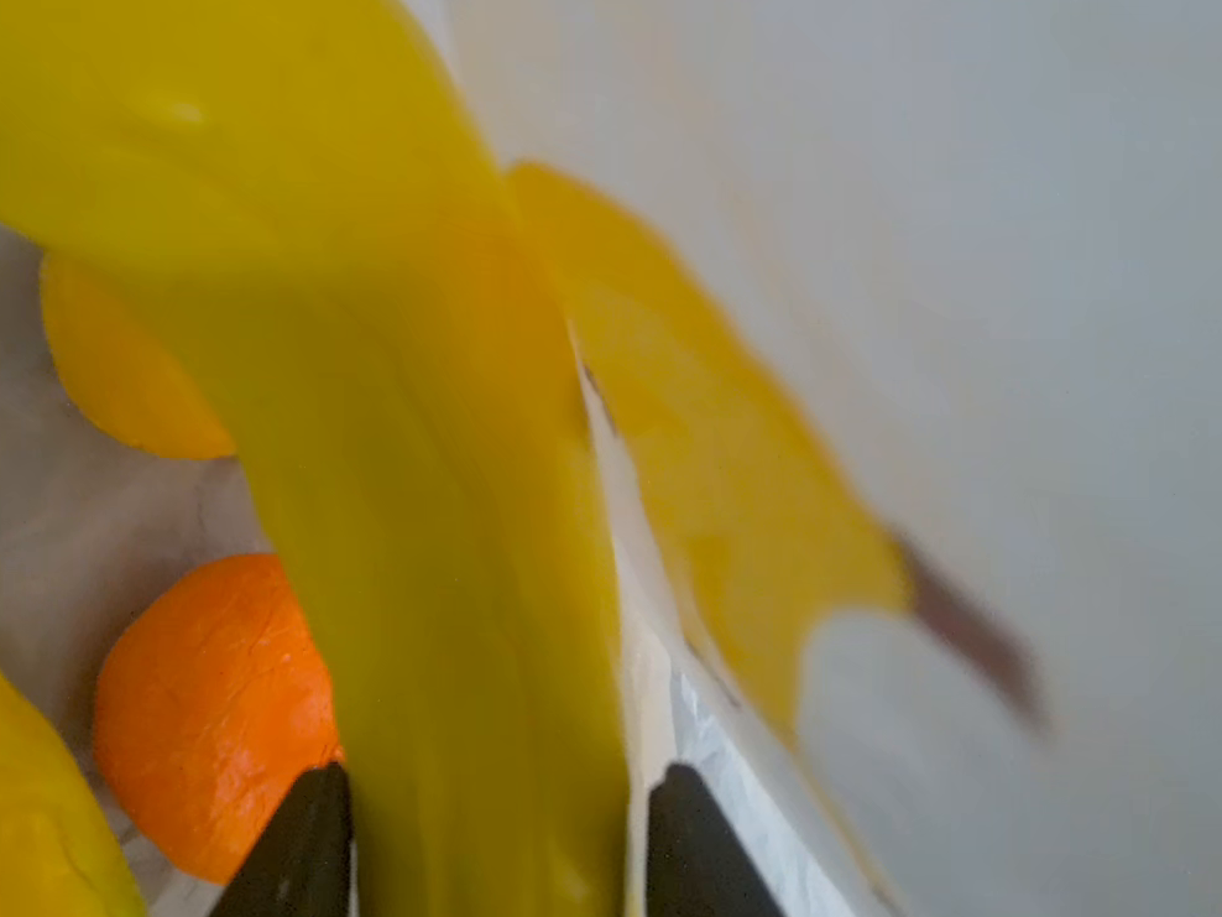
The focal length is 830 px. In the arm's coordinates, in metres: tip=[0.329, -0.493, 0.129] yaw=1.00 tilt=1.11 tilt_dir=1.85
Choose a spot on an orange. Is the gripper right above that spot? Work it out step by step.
Orange: pixel (217, 706)
Where the gripper would land: (96, 752)
Offset right in the picture ≈ 0.012 m
Offset up in the picture ≈ 0.007 m
Picture right, in the arm's axes = (cos(yaw), sin(yaw)) = (cos(1.00), sin(1.00)) = (0.540, 0.841)
Picture up, in the arm's axes = (-sin(yaw), cos(yaw)) = (-0.841, 0.540)
Move = offset right × picture right + offset up × picture up = 0.012 × (0.540, 0.841) + 0.007 × (-0.841, 0.540) = (0.001, 0.014) m
New position = tip + move = (0.329, -0.493) + (0.001, 0.014) = (0.330, -0.479) m
Length of the move = √(0.001² + 0.014²) = 0.014 m
Lined up (within 0.02 m)? 0.014 < 0.02, so yes
